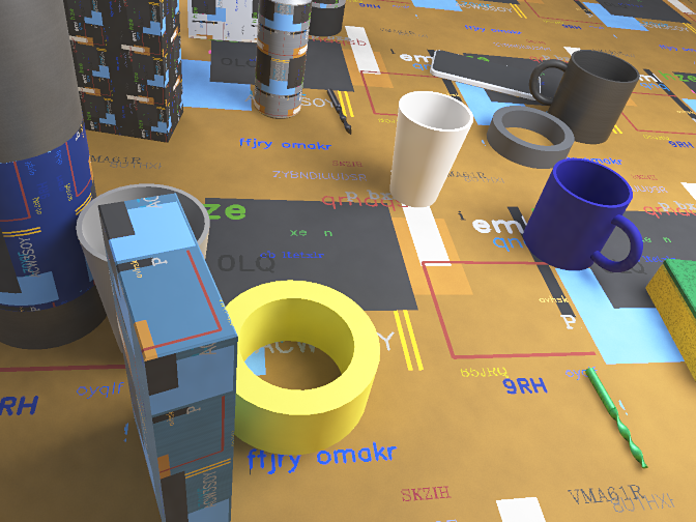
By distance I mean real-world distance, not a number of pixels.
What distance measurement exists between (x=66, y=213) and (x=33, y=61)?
96 mm

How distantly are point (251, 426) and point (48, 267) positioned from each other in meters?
0.159

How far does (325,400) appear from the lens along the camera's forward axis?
14.45 inches

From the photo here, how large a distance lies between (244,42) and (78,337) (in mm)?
508

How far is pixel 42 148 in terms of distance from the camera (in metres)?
0.325

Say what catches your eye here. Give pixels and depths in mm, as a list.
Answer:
- phone (482, 74): 824 mm
- box (174, 355): 222 mm

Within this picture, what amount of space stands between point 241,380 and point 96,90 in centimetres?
35.9

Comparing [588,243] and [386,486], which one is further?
[588,243]

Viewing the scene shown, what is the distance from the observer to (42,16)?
0.951 ft

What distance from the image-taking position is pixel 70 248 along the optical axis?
0.377m

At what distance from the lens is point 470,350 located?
1.561 feet

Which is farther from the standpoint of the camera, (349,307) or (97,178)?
(97,178)

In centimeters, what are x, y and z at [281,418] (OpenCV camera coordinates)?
(-4.0, 9.4, 36.0)

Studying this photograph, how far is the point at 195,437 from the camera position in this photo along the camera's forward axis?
0.878ft

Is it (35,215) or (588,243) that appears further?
(588,243)

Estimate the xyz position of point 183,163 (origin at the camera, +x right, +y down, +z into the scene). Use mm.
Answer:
(-161, -96, 594)

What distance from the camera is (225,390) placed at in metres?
0.253

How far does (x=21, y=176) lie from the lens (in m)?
0.326
